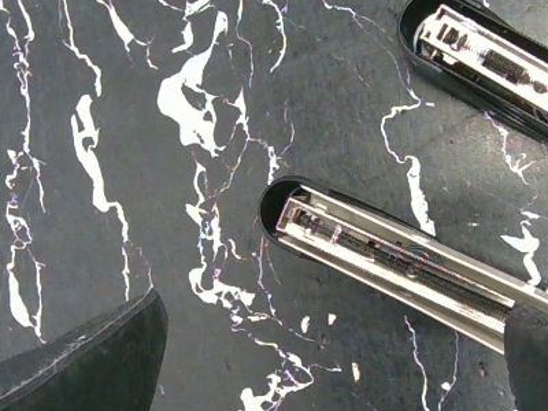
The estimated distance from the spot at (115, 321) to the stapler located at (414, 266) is 124 mm.
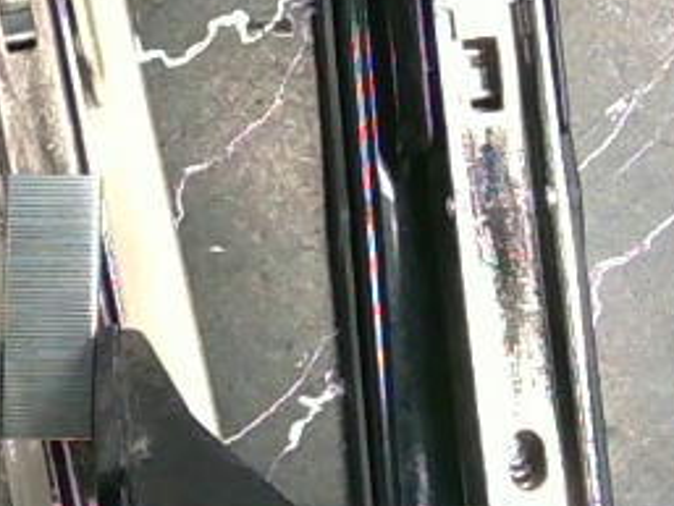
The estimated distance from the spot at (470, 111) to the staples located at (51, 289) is 65 mm.
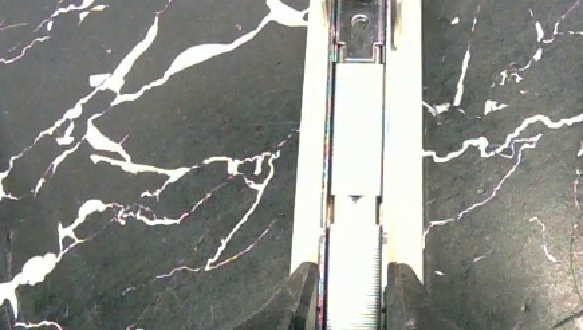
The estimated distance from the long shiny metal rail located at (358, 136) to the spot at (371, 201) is 16 mm.
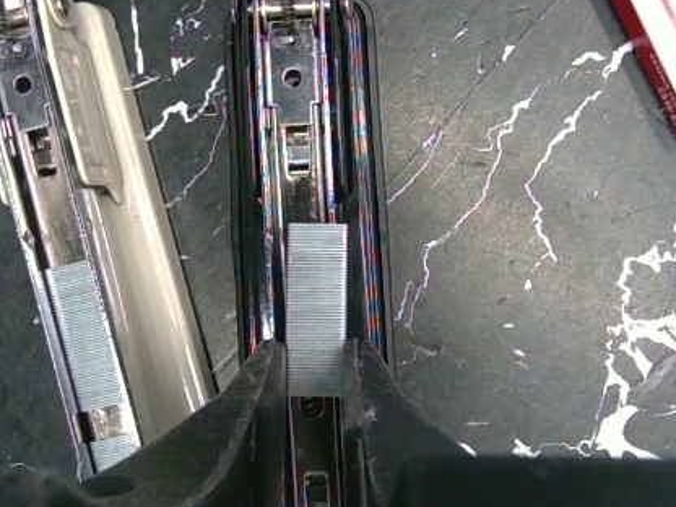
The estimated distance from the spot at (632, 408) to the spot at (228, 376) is 107 mm.
